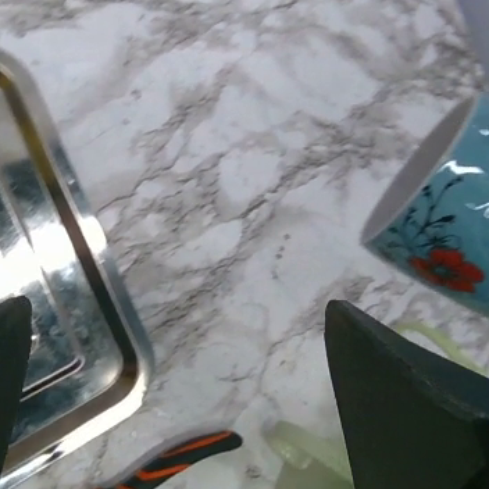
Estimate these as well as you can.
moving the gripper right: does that increase its distance from the blue mug near x=477, y=221? (Y/N)
=> N
Would a 4 in forward shift leave the gripper's fingertips beyond the blue mug near x=477, y=221? (Y/N)
=> Y
